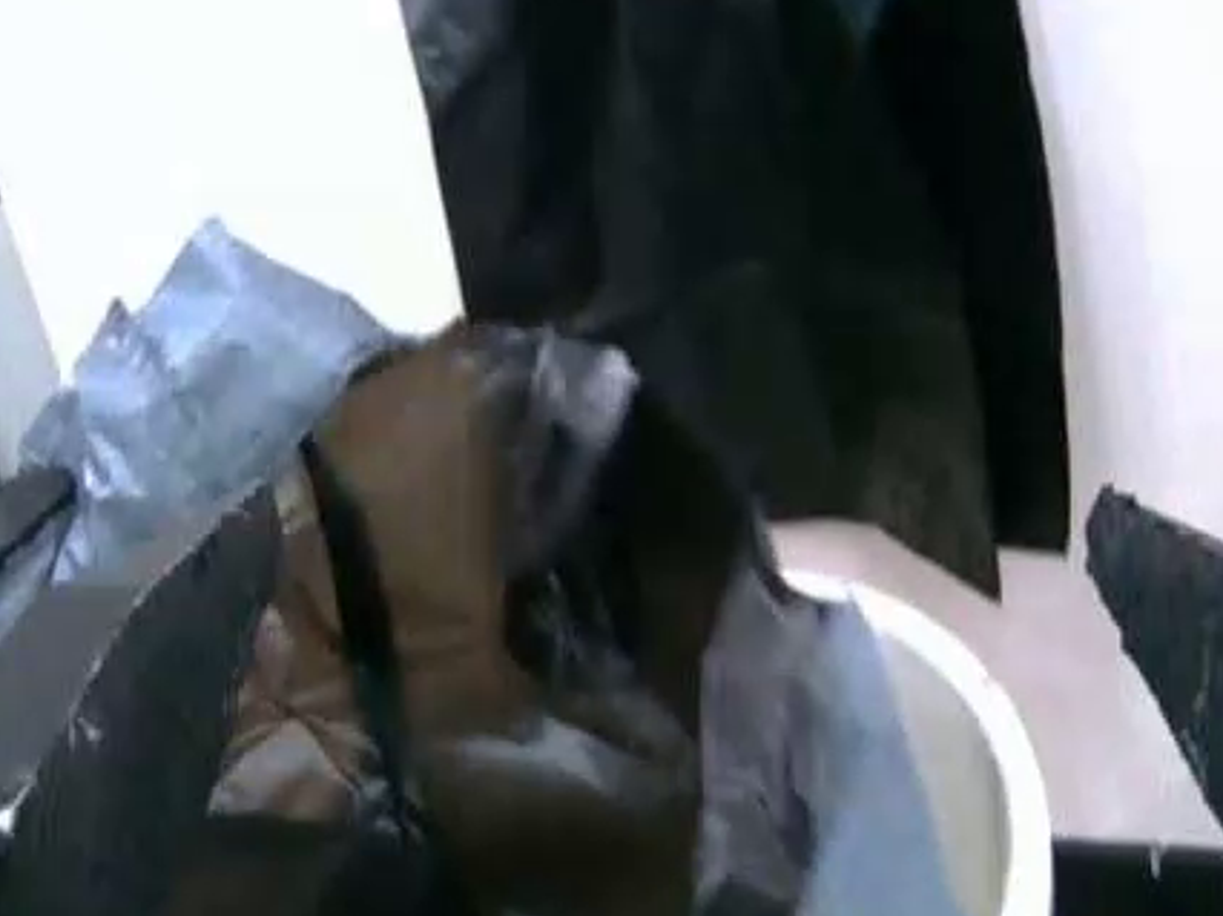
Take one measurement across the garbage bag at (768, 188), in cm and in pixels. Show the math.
Real size ≈ 25.5 cm
Edges: (458, 255), (983, 143)
Size in pixels = √((983 - 458)² + (255 - 143)²) = 537 px
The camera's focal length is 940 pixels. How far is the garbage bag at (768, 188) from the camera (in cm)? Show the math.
Depth = focal length × real size / size in pixels = 940 × 25.5 / 537 = 44.6 cm
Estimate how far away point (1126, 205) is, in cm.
42.8
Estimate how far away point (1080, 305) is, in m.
0.450
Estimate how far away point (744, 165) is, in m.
0.473
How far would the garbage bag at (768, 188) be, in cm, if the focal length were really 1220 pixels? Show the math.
Depth = focal length × real size / size in pixels = 1220 × 25.5 / 537 = 57.9 cm
